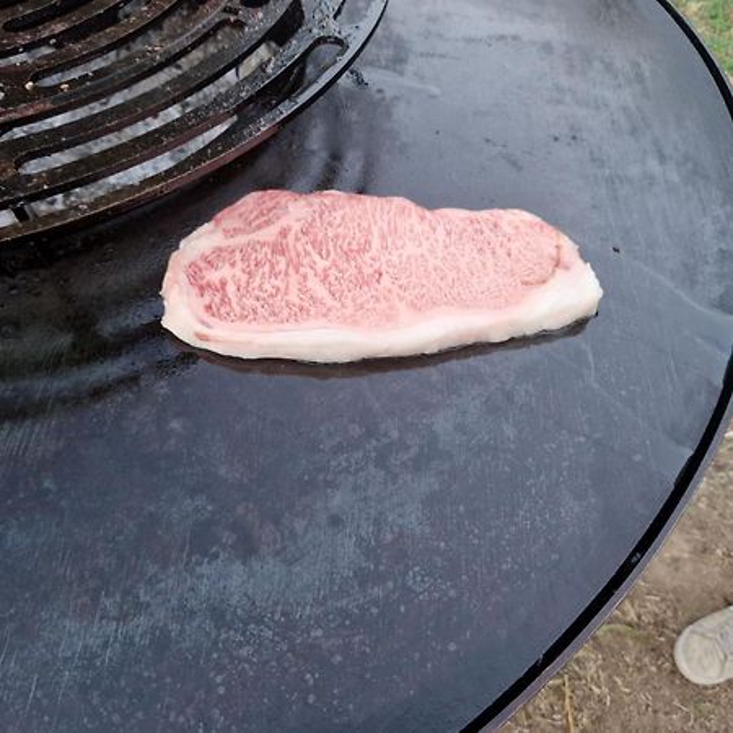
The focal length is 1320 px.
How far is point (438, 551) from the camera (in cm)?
65.9
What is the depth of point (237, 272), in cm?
75.8
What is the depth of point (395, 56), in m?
0.877
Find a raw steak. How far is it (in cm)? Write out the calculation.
Location: (370, 279)
Endpoints: (165, 282), (595, 276)
Apparent size = sqrt((595 - 165)^2 + (282 - 276)^2) = 430 px
True size ≈ 24.5 cm
Depth = focal length * true size / apparent size = 1320 * 24.5 / 430 = 75.2 cm
